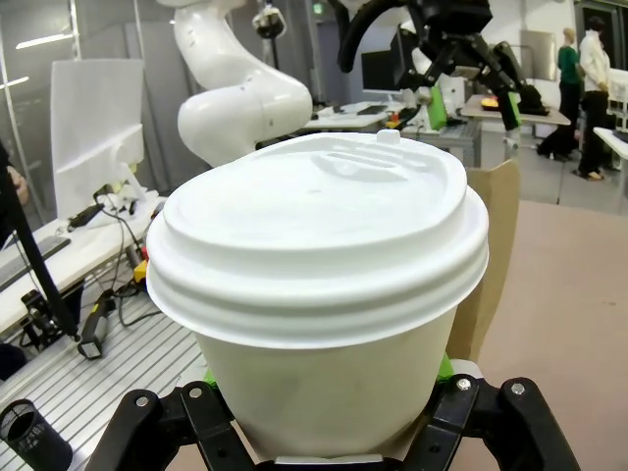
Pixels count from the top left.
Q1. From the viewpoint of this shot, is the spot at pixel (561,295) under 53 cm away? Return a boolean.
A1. true

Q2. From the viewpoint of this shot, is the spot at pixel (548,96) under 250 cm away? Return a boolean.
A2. false

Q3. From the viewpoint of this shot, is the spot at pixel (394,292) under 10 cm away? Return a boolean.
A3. true

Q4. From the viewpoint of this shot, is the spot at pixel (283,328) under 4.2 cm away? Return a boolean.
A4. false

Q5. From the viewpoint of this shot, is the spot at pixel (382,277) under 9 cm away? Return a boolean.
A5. true

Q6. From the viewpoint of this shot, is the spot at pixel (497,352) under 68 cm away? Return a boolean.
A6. true

